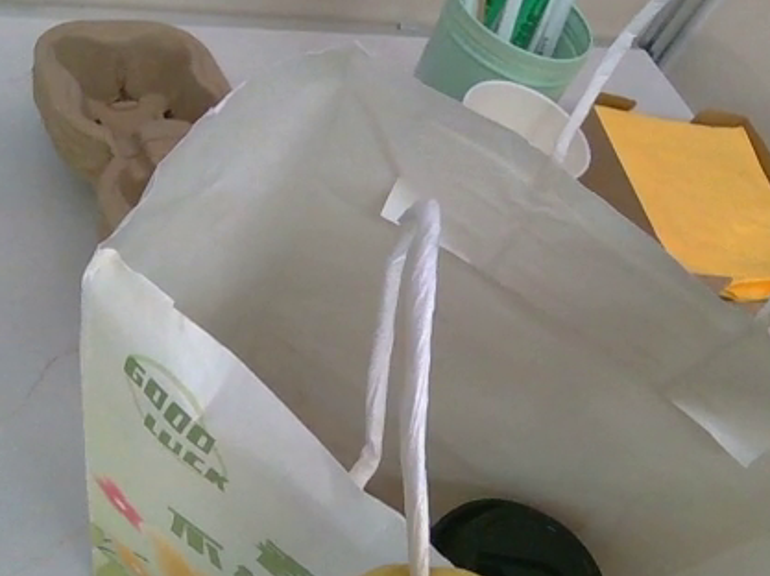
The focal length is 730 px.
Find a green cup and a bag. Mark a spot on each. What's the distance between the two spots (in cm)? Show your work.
Green cup: at (466, 54), depth ≈ 47.3 cm
Bag: at (231, 301), depth ≈ 27.1 cm
Difference in the image plane ≈ 20.0 cm
Depth difference = 47.3 − 27.1 = 20.2 cm
Total distance = √(difference in the image plane² + depth difference²) = √(20.0² + 20.2²) = 28.4 cm
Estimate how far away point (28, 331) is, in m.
0.405
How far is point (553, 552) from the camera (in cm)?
30.0
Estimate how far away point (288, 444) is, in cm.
14.6
